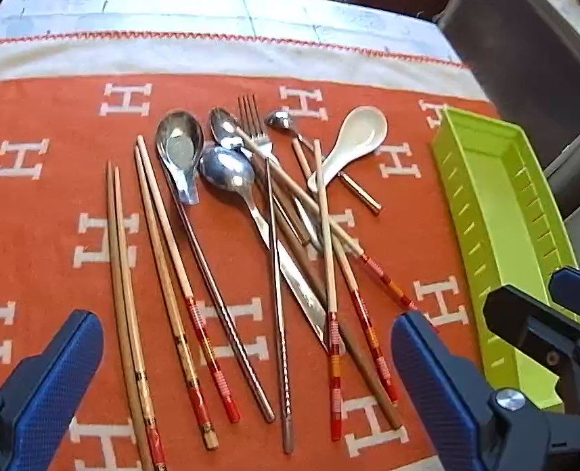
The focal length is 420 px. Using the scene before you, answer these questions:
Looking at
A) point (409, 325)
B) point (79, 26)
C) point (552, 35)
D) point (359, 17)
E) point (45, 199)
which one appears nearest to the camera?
point (409, 325)

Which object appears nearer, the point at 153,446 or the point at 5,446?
the point at 5,446

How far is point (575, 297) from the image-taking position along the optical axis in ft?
0.55

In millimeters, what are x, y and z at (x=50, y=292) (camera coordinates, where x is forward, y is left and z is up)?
(255, 164, -43)

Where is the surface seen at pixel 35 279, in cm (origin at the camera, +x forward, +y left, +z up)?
(25.6, 17.8, -3.5)

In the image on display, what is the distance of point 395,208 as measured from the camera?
1.226ft

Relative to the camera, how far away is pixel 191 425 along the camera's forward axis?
0.792ft

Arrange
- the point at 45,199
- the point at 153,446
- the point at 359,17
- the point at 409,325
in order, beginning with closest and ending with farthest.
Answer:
the point at 409,325
the point at 153,446
the point at 45,199
the point at 359,17

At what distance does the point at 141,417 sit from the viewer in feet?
0.76

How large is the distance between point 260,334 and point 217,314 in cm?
3.3

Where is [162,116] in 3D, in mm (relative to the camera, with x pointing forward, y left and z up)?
(357, 116, 108)

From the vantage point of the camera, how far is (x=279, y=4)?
0.52 m

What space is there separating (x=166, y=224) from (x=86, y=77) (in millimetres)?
192

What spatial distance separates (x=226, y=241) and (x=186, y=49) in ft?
0.78

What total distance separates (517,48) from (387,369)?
2.843 feet

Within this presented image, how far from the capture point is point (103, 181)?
1.015 feet

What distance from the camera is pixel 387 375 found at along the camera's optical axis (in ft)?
0.94

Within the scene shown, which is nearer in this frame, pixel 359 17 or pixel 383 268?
pixel 383 268

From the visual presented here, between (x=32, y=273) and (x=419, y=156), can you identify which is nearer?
(x=32, y=273)

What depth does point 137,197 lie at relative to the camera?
31.0 centimetres

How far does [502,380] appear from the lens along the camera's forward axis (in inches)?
11.00

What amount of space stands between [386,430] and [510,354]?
4.20 inches

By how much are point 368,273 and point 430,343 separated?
0.23 meters
